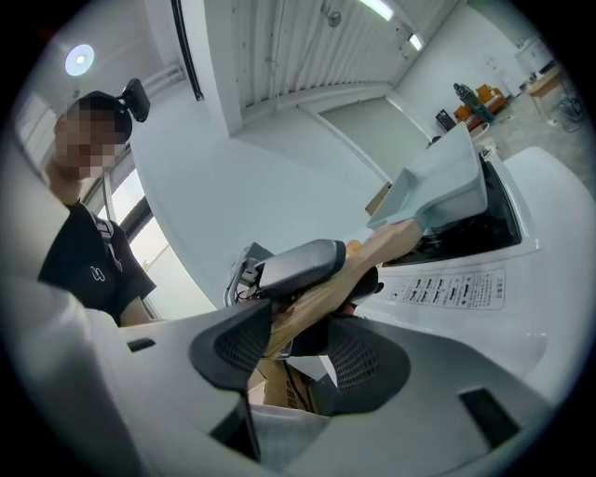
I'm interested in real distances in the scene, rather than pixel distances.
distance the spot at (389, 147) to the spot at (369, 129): 0.51 meters
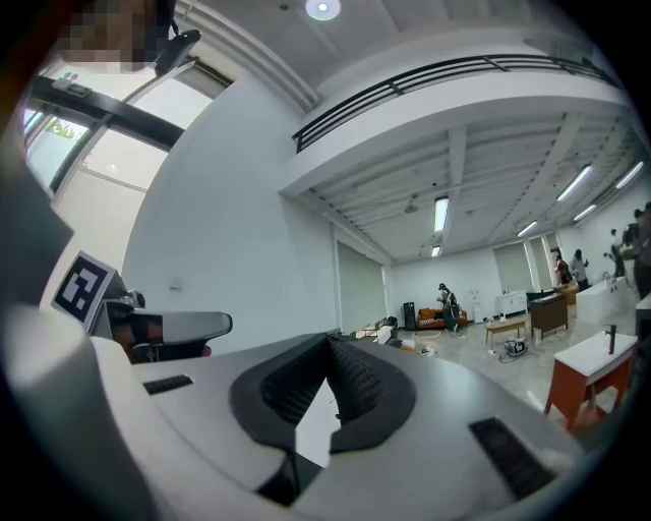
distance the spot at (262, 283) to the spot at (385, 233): 3.11 meters
